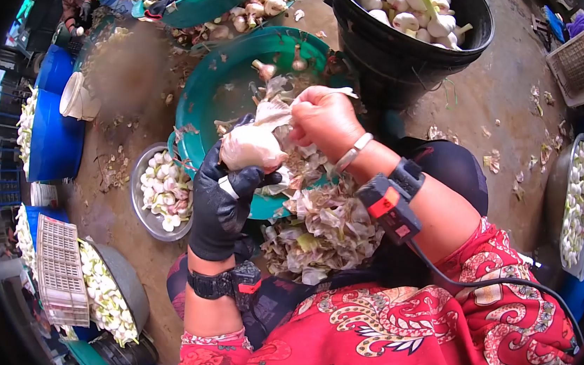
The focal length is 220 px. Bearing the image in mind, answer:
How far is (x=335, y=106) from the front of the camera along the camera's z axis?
22.3 centimetres

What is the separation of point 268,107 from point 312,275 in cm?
55.2

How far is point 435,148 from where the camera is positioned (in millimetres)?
267

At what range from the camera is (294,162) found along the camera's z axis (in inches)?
23.64

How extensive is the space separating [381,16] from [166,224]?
3.048 feet

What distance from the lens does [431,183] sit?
199mm

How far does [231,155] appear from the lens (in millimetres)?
213

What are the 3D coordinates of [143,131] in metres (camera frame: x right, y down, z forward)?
(-0.705, -0.225, 0.822)

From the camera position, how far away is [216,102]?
661mm

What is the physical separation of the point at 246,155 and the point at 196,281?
0.559 feet

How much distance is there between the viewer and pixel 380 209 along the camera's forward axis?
6.94 inches

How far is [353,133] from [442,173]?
0.133 meters

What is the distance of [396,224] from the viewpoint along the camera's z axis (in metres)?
0.178

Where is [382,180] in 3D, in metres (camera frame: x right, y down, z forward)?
(0.080, -0.001, 0.180)

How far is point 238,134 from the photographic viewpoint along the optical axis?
0.680ft

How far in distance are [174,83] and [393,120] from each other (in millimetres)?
888

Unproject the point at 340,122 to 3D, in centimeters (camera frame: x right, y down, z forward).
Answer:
(5.0, -6.3, 21.7)
